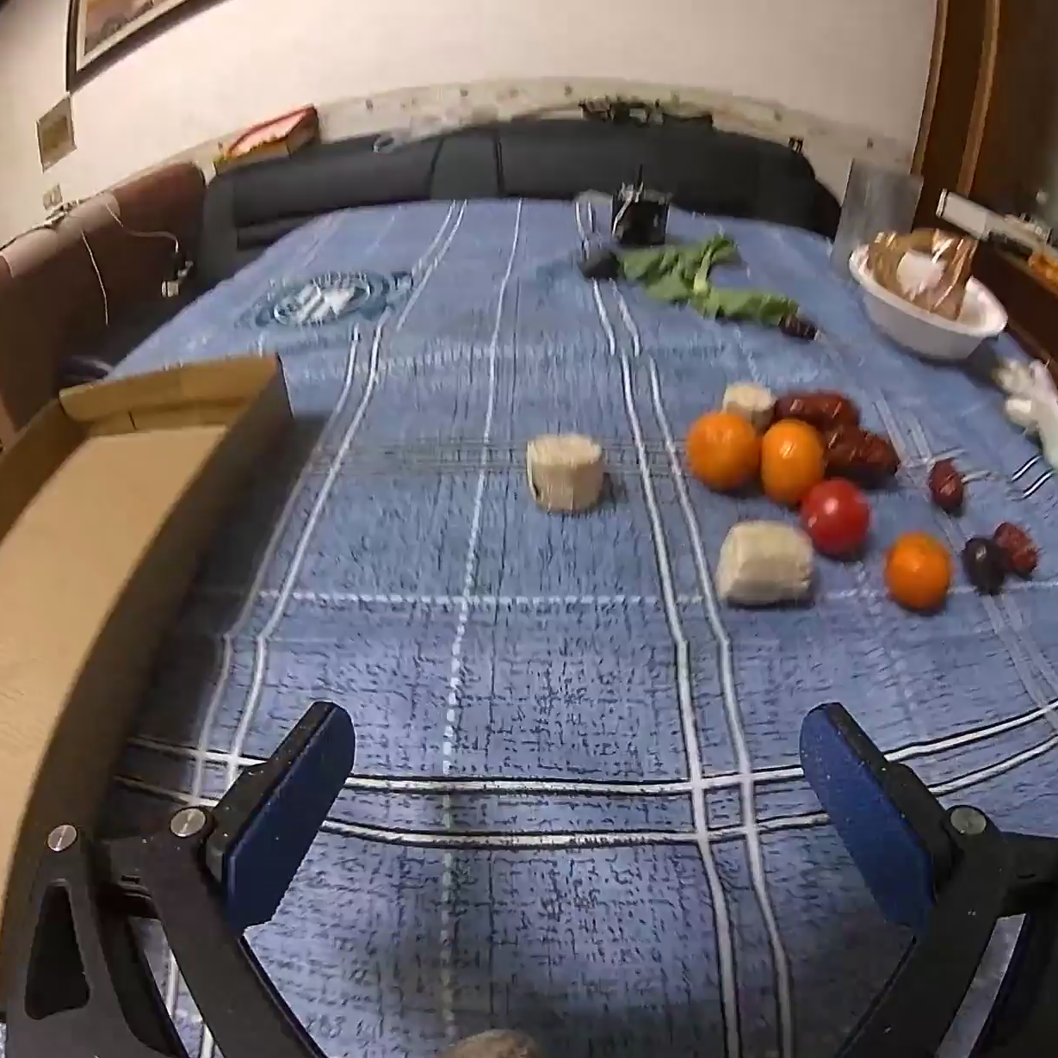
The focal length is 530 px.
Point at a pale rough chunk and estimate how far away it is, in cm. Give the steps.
Location: (764, 559)
Endpoints: (764, 521), (764, 604)
Apparent size = 604 - 521 = 83 px
Real size ≈ 2.9 cm
Distance = focal length × real size / apparent size = 530 × 2.9 / 83 = 18.5 cm
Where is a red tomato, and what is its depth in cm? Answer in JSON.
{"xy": [837, 517], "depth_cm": 19.1}
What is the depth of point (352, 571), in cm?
19.1
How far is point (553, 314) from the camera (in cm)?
36.9
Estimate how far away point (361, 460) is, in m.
0.24
